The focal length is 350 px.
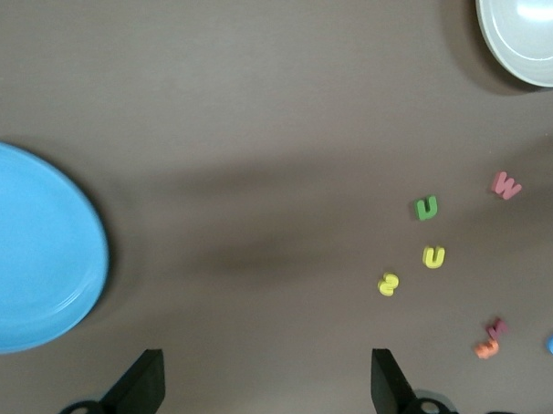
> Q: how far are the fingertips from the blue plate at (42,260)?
11.2 in
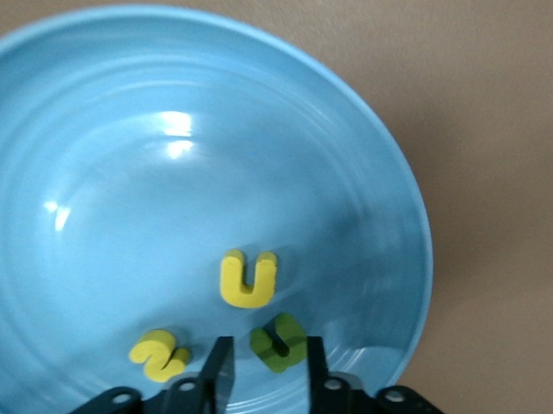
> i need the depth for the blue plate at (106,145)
5.4 in
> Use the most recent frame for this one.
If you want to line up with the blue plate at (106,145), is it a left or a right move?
left
